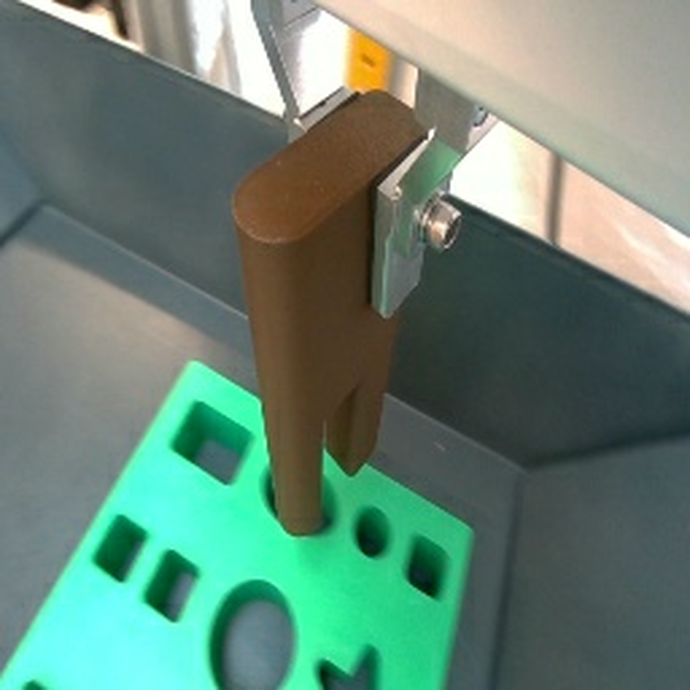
Pixel 287,432 is how far from the camera? (in centimetres) No need to be exact.

15 centimetres.

Between pixel 152,101 and pixel 359,109, which is nearer the lens?

Pixel 359,109.

How much farther away does pixel 235,351 sit than pixel 351,548? (in centimetres) No need to be exact.

12 centimetres.

Estimate the real-world distance between pixel 287,432 and pixel 494,386. (in centimetres) No need to be exact.

25 centimetres.

camera to pixel 494,386 distance pls
(in centimetres) No need to be exact.

35 centimetres.

